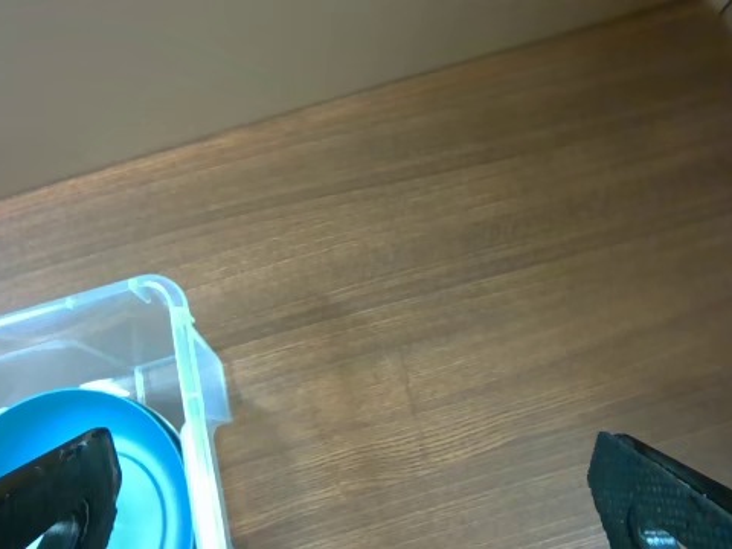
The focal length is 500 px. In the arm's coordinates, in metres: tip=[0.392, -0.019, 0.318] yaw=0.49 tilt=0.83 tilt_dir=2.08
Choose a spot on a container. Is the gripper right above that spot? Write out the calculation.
Container: pixel (112, 342)
Where the gripper would land: (374, 474)
Gap right in the picture: about -0.198 m
Gap up in the picture: about 0.090 m
Picture right, in the arm's axes = (cos(yaw), sin(yaw)) = (cos(0.49), sin(0.49)) = (0.882, 0.471)
Picture up, in the arm's axes = (-sin(yaw), cos(yaw)) = (-0.471, 0.882)
Move = gap right * picture right + gap up * picture up = -0.198 * (0.882, 0.471) + 0.090 * (-0.471, 0.882) = (-0.217, -0.014) m
Target = tip + move = (0.392, -0.019) + (-0.217, -0.014) = (0.175, -0.033) m
Length of the move = sqrt((-0.217)^2 + (-0.014)^2) = 0.217 m
Lined up (within 0.02 m)? 0.217 >= 0.02, so no
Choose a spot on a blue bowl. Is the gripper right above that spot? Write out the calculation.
Blue bowl: pixel (57, 414)
Where the gripper would land: (374, 474)
Gap right in the picture: about -0.239 m
Gap up in the picture: about 0.039 m
Picture right, in the arm's axes = (cos(yaw), sin(yaw)) = (cos(0.49), sin(0.49)) = (0.882, 0.471)
Picture up, in the arm's axes = (-sin(yaw), cos(yaw)) = (-0.471, 0.882)
Move = gap right * picture right + gap up * picture up = -0.239 * (0.882, 0.471) + 0.039 * (-0.471, 0.882) = (-0.229, -0.078) m
Target = tip + move = (0.392, -0.019) + (-0.229, -0.078) = (0.163, -0.097) m
Length of the move = sqrt((-0.229)^2 + (-0.078)^2) = 0.242 m
Lined up (within 0.02 m)? 0.242 >= 0.02, so no
